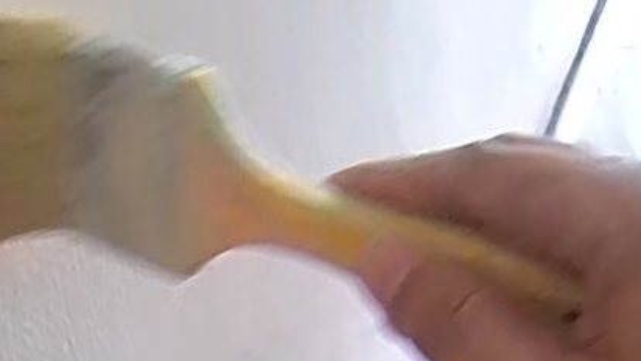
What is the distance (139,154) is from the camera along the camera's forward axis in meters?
0.271

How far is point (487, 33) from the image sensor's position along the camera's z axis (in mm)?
868

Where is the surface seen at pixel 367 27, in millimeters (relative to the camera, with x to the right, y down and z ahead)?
(28, -90, 615)

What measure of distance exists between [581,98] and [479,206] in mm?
1063

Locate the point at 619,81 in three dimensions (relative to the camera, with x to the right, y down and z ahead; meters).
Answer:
(0.373, -0.123, 1.292)

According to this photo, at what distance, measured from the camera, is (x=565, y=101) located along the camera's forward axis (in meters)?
1.244

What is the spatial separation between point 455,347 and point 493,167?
41 mm

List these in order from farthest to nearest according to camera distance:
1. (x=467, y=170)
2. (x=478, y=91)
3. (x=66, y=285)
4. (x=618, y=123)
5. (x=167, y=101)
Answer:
(x=618, y=123), (x=478, y=91), (x=66, y=285), (x=167, y=101), (x=467, y=170)

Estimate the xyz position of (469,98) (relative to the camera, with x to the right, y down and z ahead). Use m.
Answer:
(0.117, -0.064, 0.816)

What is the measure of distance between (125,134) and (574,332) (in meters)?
0.125

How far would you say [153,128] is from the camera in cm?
26.6

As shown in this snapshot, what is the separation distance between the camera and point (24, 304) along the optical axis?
13.06 inches

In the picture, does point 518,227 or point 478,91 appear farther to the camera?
point 478,91

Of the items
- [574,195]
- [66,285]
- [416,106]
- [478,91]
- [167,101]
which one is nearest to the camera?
[574,195]

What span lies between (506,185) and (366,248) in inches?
1.49

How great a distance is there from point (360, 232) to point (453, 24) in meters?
0.537

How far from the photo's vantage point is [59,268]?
0.344m

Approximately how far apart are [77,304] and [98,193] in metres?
0.088

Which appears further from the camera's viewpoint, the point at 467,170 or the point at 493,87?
the point at 493,87

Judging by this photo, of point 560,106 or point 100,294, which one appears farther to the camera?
point 560,106

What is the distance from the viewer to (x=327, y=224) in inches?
9.88

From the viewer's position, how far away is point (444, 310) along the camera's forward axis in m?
0.220

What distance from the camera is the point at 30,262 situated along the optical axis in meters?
0.330
